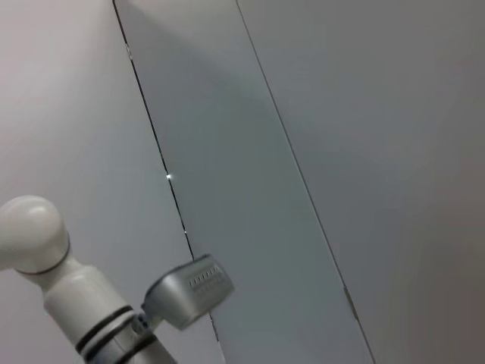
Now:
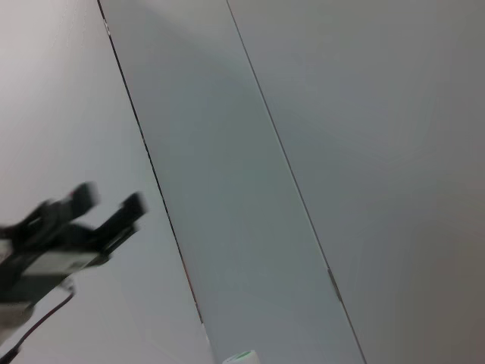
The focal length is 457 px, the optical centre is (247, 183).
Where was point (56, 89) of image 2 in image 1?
[80, 109]
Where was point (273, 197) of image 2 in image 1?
[289, 215]
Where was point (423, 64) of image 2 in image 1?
[436, 89]
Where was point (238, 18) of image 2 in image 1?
[256, 43]
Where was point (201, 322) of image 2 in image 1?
[217, 340]
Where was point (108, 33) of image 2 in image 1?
[130, 57]
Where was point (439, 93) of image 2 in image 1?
[451, 117]
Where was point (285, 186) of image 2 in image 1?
[301, 205]
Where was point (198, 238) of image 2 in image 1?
[214, 255]
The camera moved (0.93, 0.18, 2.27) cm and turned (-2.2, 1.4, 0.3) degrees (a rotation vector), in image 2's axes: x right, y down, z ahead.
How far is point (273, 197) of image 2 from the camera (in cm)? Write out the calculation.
Match in image 1: (289, 215)
Lens distortion: small
With the camera's turn undone = (289, 215) rotated by (2.2, -1.4, -0.3) degrees = (278, 197)
Parallax in x = 278 - 273 = 5 px, too small to triangulate
Depth by eye ≈ 74.6 cm
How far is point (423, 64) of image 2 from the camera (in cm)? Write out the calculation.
Match in image 1: (436, 89)
Lens distortion: small
With the camera's turn undone = (436, 89) rotated by (2.2, -1.4, -0.3) degrees = (424, 71)
Parallax in y = 71 - 64 = 7 px, too small to triangulate
Depth by eye ≈ 52.7 cm
